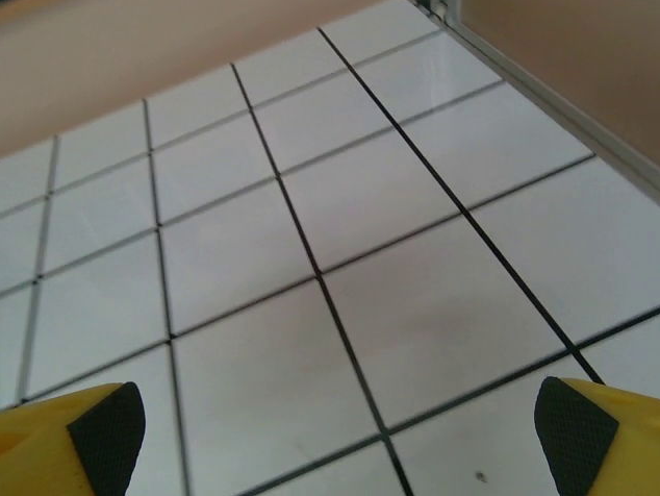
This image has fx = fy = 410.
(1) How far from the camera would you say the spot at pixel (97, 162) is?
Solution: 38.5 centimeters
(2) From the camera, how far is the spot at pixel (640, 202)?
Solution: 23.5 centimeters
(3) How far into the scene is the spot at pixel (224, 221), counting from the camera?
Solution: 30.2 centimeters
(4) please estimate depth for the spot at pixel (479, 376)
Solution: 19.9 centimeters
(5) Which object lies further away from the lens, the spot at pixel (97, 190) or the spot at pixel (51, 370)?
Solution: the spot at pixel (97, 190)
